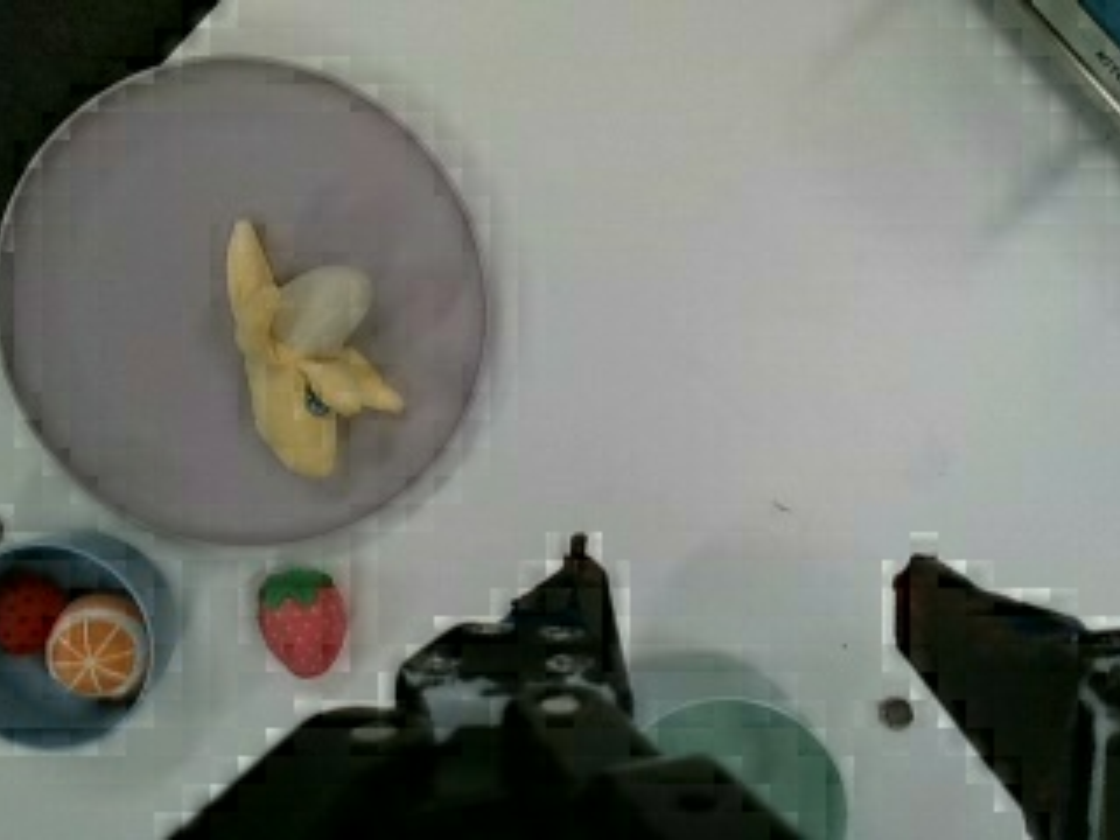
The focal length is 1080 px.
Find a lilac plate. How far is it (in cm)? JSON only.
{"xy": [106, 264], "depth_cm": 53.3}
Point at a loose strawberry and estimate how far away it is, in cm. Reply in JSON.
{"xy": [306, 621], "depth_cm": 51.0}
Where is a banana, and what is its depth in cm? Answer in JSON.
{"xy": [299, 372], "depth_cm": 50.3}
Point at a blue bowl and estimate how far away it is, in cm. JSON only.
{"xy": [1, 698], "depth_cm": 50.0}
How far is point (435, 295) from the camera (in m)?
0.53
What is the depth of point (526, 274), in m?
0.53
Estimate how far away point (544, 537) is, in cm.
52.9
